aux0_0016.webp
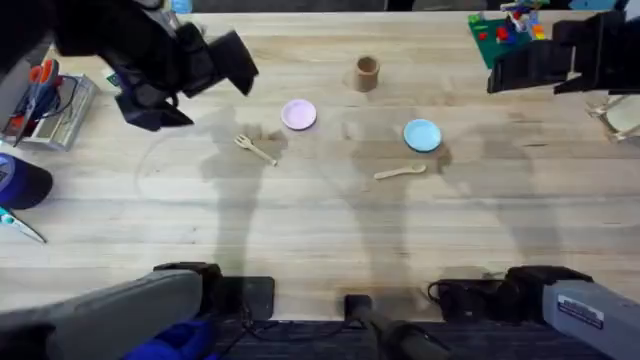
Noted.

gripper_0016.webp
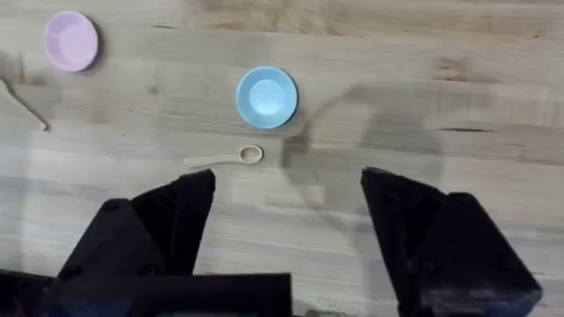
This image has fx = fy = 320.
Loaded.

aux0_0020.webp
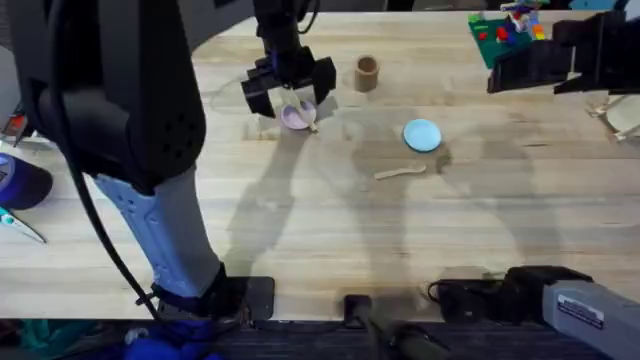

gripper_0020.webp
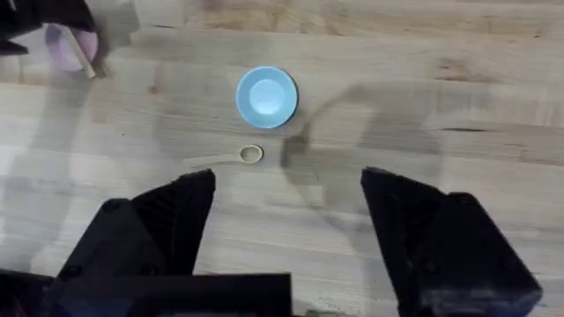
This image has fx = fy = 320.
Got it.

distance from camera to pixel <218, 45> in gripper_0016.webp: 420 mm
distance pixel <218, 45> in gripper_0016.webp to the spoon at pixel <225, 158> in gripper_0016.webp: 150 mm
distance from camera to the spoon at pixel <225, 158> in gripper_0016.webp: 437 mm
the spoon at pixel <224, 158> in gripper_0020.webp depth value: 437 mm
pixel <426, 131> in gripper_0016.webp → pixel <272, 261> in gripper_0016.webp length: 267 mm
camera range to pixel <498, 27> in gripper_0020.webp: 377 mm
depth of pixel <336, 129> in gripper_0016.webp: 414 mm
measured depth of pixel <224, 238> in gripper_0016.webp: 452 mm
